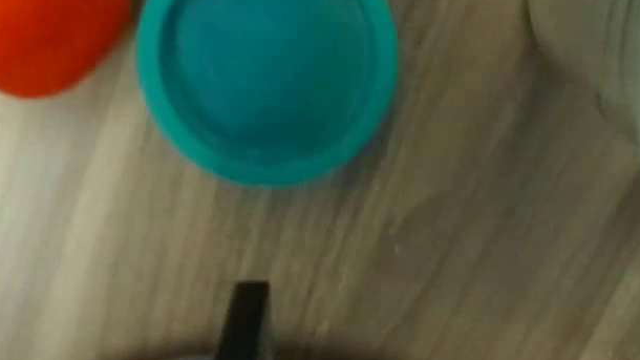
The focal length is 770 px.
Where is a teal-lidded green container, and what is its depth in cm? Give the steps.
Location: (267, 53)
Edge pixels: (135, 55), (397, 55)
Size in pixels = 397 - 135 = 262 px
Real size ≈ 5.0 cm
Depth = focal length × real size / size in pixels = 770 × 5.0 / 262 = 14.7 cm
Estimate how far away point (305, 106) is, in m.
0.158
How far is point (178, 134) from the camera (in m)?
0.154
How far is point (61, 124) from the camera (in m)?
0.205
